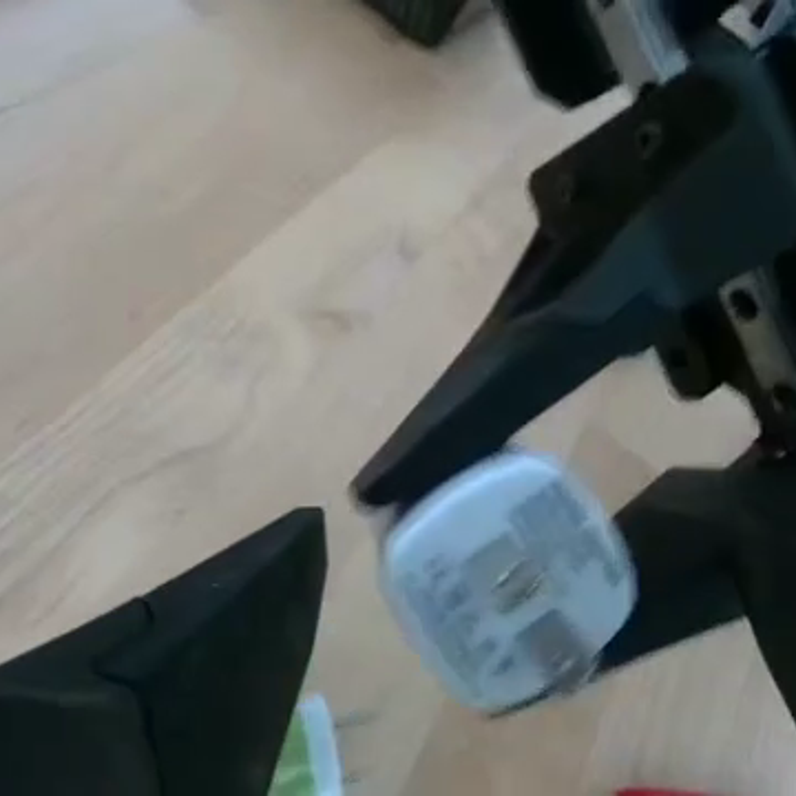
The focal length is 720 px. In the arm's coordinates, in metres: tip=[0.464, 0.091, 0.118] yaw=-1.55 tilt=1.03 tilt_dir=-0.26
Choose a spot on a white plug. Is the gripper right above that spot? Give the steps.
White plug: pixel (507, 564)
Where the gripper would land: (328, 698)
Offset right in the image ≈ -0.009 m, ignoring height (the point only appears right of the landing spot because of the viewpoint)
Offset up in the image ≈ -0.012 m, ignoring height (the point only appears above the landing spot because of the viewpoint)
Image right, in the arm's axes = (cos(yaw), sin(yaw)) = (cos(-1.55), sin(-1.55)) = (0.021, -1.000)
Image up, in the arm's axes = (-sin(yaw), cos(yaw)) = (1.000, 0.021)
Move = offset right × image right + offset up × image up = -0.009 × (0.021, -1.000) + (-0.012) × (1.000, 0.021) = (-0.012, 0.009) m
Target = tip + move = (0.464, 0.091) + (-0.012, 0.009) = (0.452, 0.100) m
Length of the move = √((-0.012)² + 0.009²) = 0.015 m
Lined up (within 0.02 m)? 0.015 < 0.02, so yes
